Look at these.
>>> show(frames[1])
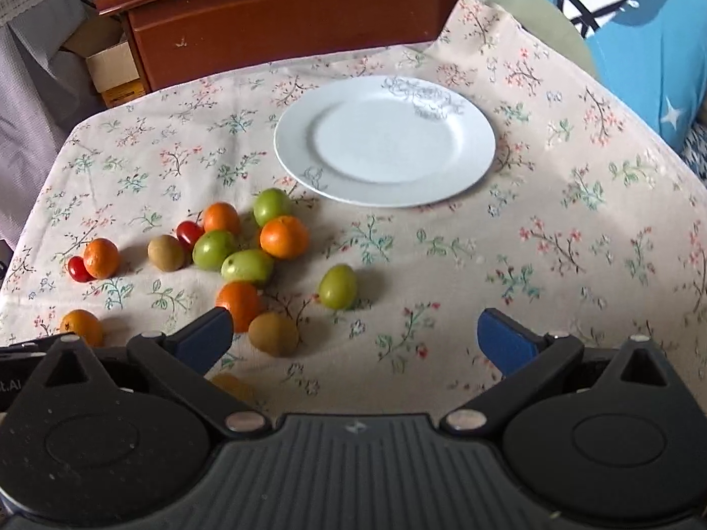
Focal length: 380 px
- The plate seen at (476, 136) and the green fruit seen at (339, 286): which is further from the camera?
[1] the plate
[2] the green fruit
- 1
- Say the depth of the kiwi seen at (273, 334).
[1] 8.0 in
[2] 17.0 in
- 1
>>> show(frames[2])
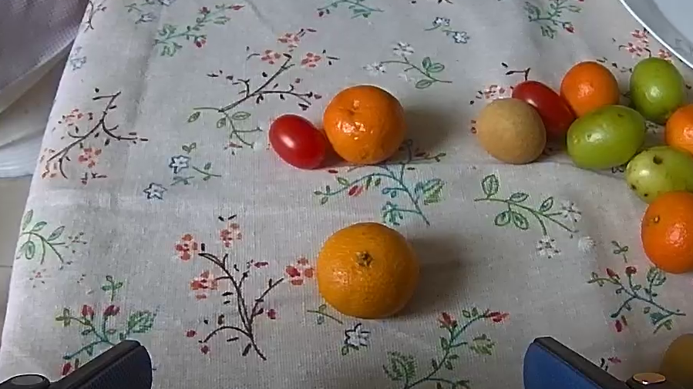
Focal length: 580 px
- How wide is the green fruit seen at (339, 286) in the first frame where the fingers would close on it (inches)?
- 1.0 in
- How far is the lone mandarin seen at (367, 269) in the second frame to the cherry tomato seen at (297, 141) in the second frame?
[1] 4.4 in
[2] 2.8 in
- 2
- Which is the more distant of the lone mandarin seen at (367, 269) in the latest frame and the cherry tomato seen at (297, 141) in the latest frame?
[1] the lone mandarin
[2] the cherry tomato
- 2
